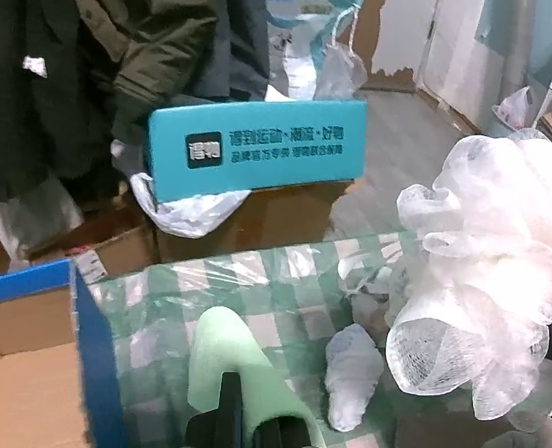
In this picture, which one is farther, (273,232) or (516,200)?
(273,232)

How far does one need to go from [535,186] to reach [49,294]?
32.5 centimetres

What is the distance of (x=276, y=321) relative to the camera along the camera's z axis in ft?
1.15

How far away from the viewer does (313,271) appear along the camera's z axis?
1.282 ft

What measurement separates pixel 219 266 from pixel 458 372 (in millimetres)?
271

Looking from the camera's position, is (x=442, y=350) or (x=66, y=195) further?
(x=66, y=195)

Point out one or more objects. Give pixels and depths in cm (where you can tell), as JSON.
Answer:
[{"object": "thin light green cloth", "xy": [226, 357]}, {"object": "teal box lid", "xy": [256, 150], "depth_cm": 53.8}, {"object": "puff", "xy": [521, 267], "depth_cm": 13.8}, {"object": "green checked tablecloth", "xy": [159, 315], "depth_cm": 31.9}]

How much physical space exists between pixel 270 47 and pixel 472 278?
19.40 inches

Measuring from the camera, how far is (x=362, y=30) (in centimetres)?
152.7

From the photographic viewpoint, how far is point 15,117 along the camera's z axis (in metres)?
0.42

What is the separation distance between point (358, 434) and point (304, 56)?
1.736 ft

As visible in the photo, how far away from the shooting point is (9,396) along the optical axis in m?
0.25

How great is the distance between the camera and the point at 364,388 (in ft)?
0.91

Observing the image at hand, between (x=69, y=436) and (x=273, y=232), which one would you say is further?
(x=273, y=232)

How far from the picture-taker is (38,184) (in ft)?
1.61

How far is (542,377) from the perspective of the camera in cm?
12.5

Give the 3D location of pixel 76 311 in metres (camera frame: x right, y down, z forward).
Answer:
(-0.127, 0.052, 0.206)

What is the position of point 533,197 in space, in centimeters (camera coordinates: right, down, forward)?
(11.7, -1.7, 13.8)
